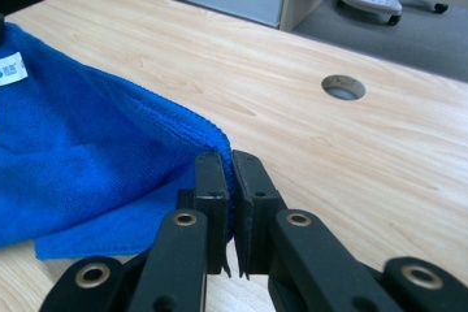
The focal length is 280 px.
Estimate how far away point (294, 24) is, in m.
1.58
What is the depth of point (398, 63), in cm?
134.5
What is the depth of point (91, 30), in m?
0.45
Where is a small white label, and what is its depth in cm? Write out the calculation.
Pixel: (5, 68)
Endpoints: (2, 58), (10, 82)
Apparent span = √((10 − 2)² + (82 − 58)²) = 25 px
True span ≈ 2.1 cm
Depth = focal length × true span / apparent span = 280 × 2.1 / 25 = 23.5 cm
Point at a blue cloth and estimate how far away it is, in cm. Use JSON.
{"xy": [77, 178], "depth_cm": 22.7}
